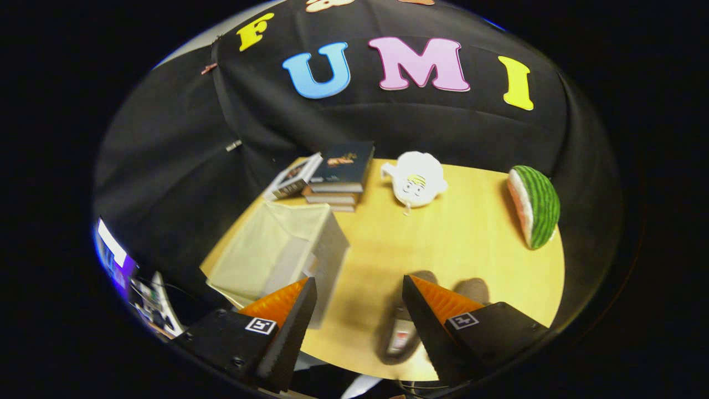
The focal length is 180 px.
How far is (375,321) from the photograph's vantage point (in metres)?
0.292

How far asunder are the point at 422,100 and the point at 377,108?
0.195 metres

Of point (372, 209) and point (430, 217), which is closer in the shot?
point (430, 217)

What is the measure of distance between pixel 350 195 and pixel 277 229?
0.224 m

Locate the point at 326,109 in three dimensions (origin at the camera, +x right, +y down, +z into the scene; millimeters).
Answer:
(-153, -518, 722)

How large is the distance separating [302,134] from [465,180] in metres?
0.796

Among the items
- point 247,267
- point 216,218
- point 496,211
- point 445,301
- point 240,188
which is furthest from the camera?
point 240,188

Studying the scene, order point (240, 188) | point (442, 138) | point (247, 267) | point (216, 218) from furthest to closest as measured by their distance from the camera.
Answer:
point (240, 188) → point (216, 218) → point (442, 138) → point (247, 267)

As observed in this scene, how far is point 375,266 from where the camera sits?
0.394m

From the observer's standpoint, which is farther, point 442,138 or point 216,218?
point 216,218

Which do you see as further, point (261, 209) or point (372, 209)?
point (372, 209)

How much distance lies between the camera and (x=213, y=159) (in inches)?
31.35

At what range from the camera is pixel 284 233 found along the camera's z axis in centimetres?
46.6

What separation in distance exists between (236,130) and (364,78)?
2.842 feet

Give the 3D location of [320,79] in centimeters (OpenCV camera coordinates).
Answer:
(-17.3, -65.3, 60.7)

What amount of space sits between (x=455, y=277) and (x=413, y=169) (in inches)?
13.11

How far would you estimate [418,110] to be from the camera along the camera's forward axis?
61.6cm

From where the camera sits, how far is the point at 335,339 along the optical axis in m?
0.268

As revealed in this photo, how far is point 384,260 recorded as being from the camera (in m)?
0.402

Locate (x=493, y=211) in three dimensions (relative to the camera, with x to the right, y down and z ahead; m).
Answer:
(0.395, 0.016, 0.430)

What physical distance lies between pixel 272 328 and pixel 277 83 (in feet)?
3.377

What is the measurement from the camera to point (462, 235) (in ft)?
1.316

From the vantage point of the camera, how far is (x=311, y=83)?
0.628m
